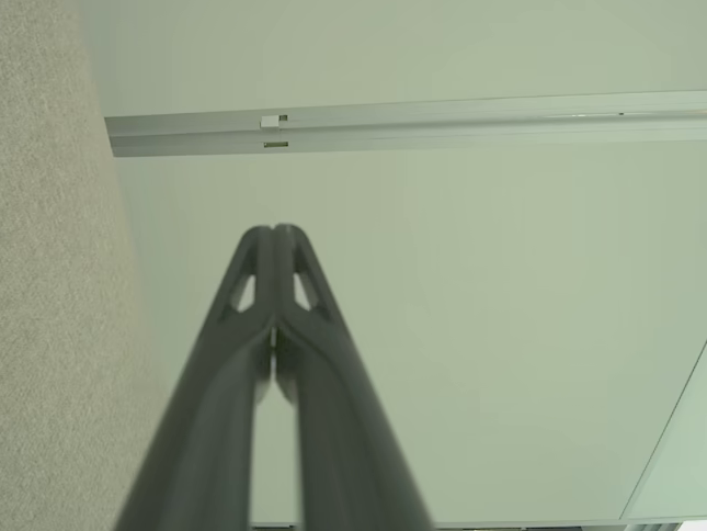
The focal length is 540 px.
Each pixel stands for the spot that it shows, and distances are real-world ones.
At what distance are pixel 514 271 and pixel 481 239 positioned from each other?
0.08m

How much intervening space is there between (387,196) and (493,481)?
0.71 m

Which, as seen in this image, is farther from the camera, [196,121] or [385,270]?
[385,270]

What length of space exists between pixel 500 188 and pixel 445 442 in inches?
21.58

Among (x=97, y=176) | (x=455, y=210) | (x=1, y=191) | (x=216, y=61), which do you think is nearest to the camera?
(x=1, y=191)

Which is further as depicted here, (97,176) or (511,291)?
(511,291)

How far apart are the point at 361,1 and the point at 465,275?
17.20 inches

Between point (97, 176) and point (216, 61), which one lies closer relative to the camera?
point (97, 176)

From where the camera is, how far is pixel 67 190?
0.29 meters

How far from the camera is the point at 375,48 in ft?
2.11

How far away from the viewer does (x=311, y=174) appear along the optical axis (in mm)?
729

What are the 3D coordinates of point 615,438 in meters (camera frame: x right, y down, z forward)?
(0.487, 0.322, 1.125)

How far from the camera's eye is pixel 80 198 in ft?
1.01

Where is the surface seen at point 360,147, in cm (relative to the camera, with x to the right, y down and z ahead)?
(1.0, -15.6, 70.9)

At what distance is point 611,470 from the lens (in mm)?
1190

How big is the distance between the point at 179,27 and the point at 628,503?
1.29 meters

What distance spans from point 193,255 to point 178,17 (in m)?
0.35

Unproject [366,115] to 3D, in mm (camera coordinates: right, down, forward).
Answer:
(18, -193, 689)

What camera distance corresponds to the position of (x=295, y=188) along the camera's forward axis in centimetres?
73.8

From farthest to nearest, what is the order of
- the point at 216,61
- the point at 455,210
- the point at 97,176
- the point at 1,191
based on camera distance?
the point at 455,210 → the point at 216,61 → the point at 97,176 → the point at 1,191

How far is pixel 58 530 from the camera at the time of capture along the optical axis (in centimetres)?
27.8

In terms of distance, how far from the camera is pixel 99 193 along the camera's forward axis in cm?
34.3

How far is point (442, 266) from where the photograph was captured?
2.766 ft
